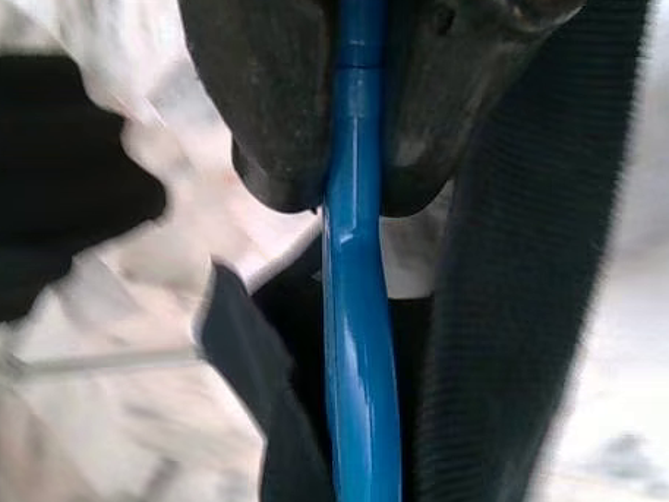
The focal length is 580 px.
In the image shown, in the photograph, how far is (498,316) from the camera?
3.70 inches

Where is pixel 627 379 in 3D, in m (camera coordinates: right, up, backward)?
(0.397, -0.176, -0.819)

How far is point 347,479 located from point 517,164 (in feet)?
0.18

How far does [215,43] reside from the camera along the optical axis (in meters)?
0.06

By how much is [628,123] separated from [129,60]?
1.06 m

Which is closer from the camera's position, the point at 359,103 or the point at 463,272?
the point at 359,103

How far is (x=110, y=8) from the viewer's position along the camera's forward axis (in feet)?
3.32

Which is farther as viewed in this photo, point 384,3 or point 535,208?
point 535,208

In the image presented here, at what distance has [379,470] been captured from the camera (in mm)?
83

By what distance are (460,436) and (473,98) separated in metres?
0.05

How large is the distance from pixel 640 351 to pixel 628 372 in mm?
34

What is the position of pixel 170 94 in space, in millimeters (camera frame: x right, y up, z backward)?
(-286, 273, -1004)

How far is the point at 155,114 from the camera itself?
1027 millimetres

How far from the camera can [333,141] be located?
73 mm

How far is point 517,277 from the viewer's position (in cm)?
9.4

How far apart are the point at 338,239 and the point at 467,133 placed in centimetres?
2.2

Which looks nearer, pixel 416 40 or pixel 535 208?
pixel 416 40

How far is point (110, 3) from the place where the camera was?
3.313 feet

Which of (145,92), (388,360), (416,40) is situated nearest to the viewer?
(416,40)

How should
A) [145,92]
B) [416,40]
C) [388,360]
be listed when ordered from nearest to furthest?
1. [416,40]
2. [388,360]
3. [145,92]

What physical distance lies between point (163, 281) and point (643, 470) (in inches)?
33.33

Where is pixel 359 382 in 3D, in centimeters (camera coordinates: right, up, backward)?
(0.3, -1.9, -8.3)

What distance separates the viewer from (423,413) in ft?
0.30
